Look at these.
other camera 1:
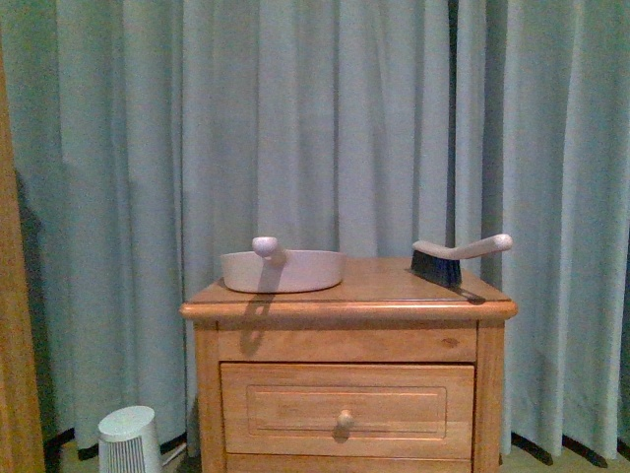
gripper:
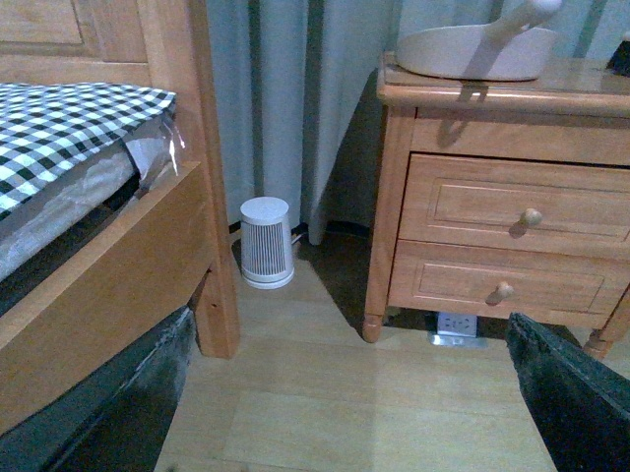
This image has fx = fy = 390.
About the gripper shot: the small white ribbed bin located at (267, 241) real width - 11.3 cm.
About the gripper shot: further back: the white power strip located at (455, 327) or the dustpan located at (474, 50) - The white power strip.
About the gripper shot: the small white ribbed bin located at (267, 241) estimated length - 21.5 cm.
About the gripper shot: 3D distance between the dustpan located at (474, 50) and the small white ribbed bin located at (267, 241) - 54.8 cm.
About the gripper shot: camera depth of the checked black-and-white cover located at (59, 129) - 32.1 cm.
